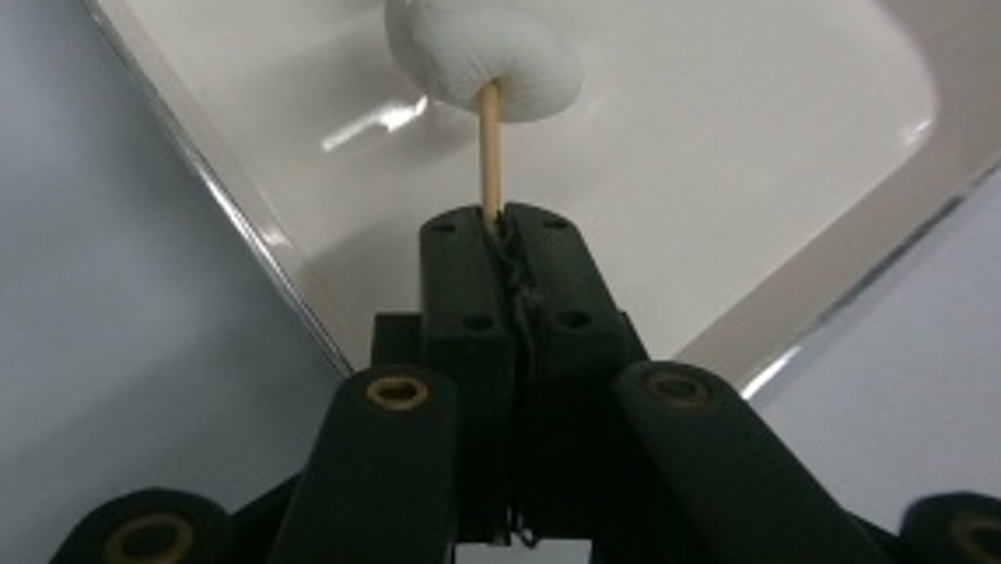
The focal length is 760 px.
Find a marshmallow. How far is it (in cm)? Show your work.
Pixel: (467, 40)
Edge pixels: (387, 10), (575, 95)
Apparent span = √((575 − 387)² + (95 − 10)²) = 206 px
Physical span ≈ 2.6 cm
Distance from the camera = focal length × physical span / apparent span = 760 × 2.6 / 206 = 9.6 cm
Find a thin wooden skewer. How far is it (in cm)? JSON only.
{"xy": [488, 99], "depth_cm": 9.5}
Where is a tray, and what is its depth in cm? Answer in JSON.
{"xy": [789, 19], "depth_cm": 15.9}
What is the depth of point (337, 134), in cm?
13.5
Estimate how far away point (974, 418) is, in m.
0.14
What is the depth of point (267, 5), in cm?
14.2
